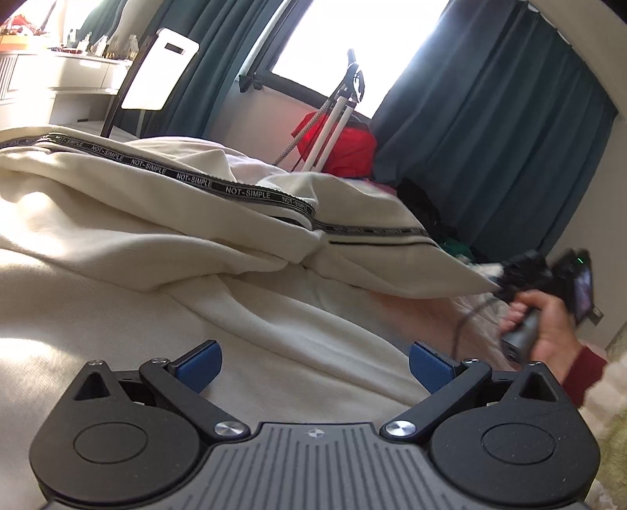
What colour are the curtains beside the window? The curtains are dark blue.
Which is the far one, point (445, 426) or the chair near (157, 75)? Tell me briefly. The chair near (157, 75) is further.
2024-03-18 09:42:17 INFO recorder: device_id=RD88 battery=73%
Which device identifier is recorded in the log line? The recorded device identifier is RD88.
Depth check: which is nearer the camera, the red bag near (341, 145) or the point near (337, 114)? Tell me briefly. The point near (337, 114) is nearer the lens.
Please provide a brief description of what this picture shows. The picture shows a room in which cream fabric with a dark lettered trim is spread out before a gripper, while a hand holds a dark handheld device at the right and a chair and a curtained window are visible in the background.
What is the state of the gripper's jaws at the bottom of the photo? Open and empty
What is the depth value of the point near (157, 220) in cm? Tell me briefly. Depth: 20.9 cm.
